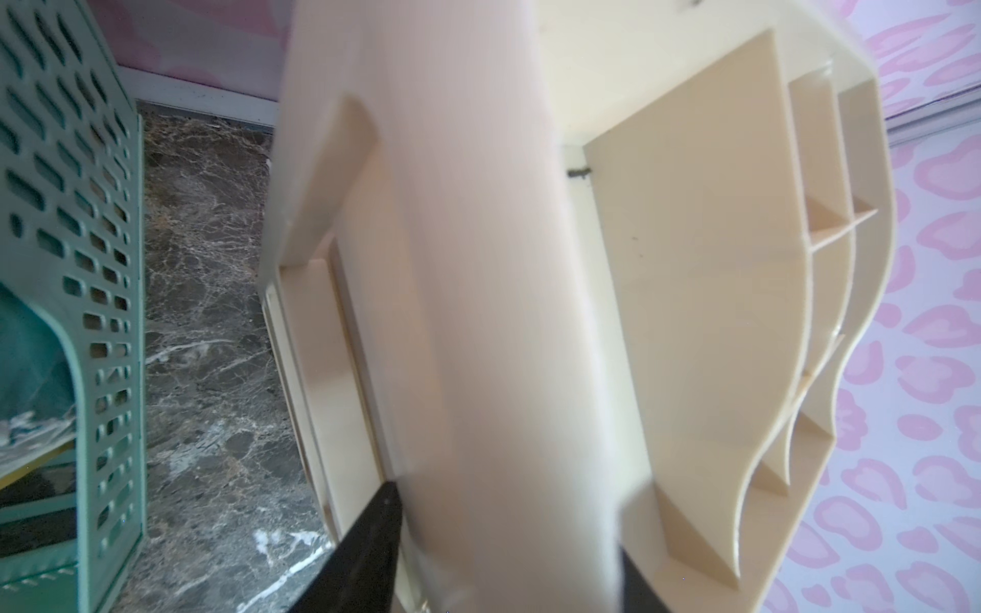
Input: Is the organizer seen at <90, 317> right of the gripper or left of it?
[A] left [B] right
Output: A
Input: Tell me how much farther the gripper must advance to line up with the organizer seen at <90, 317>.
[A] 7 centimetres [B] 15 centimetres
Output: A
